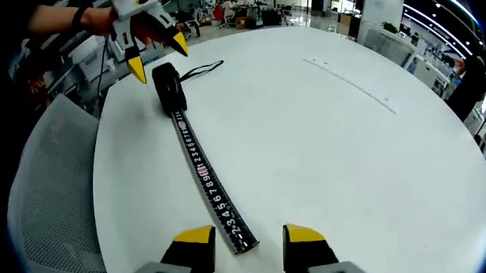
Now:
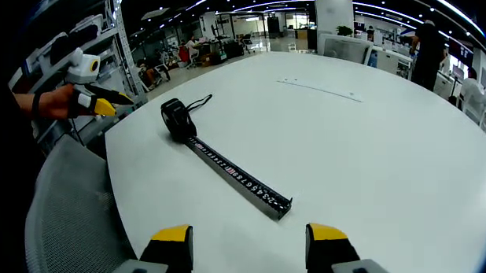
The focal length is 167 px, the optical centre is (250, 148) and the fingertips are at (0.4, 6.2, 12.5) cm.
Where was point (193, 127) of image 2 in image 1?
[182, 99]
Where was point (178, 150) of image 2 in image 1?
[163, 126]
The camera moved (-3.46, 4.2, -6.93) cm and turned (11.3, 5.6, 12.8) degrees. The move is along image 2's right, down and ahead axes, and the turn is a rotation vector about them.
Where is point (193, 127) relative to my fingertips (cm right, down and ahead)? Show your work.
Match in image 1: (182, 99)
Lens distortion: too large to triangulate
Estimated depth ≈ 33.5 cm
Right of the camera ≈ -12.1 cm
Down from the camera ≈ -4.3 cm
From the fingertips = (right, down, depth) − fingertips = (-12.1, -4.3, 33.5) − (0.4, 6.2, 12.5) = (-12.5, -10.5, 21.0) cm
Between the fingers? no
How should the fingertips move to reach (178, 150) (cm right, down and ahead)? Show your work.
Match in image 1: (163, 126)
Lens distortion: too large to triangulate
Estimated depth ≈ 32.3 cm
Right of the camera ≈ -14.9 cm
Down from the camera ≈ 0.5 cm
From the fingertips = (right, down, depth) − fingertips = (-14.9, 0.5, 32.3) − (0.4, 6.2, 12.5) = (-15.3, -5.7, 19.8) cm
Between the fingers? no
